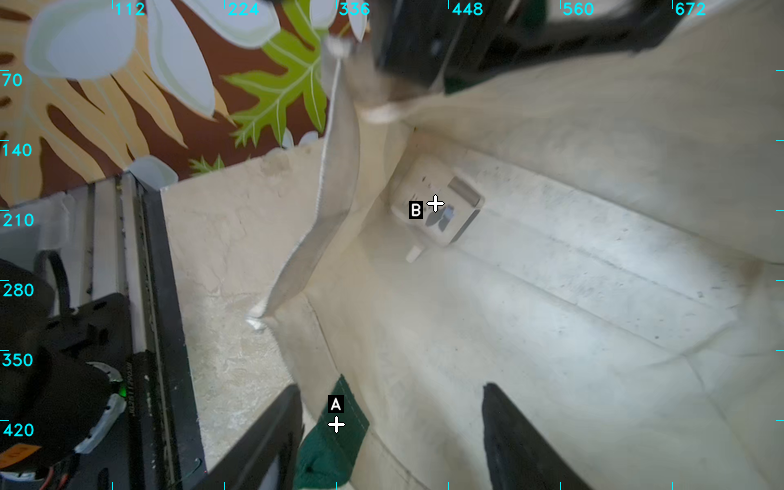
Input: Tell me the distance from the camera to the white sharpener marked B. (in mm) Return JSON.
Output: {"estimate_mm": 279}
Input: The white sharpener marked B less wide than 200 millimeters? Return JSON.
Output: {"estimate": true}
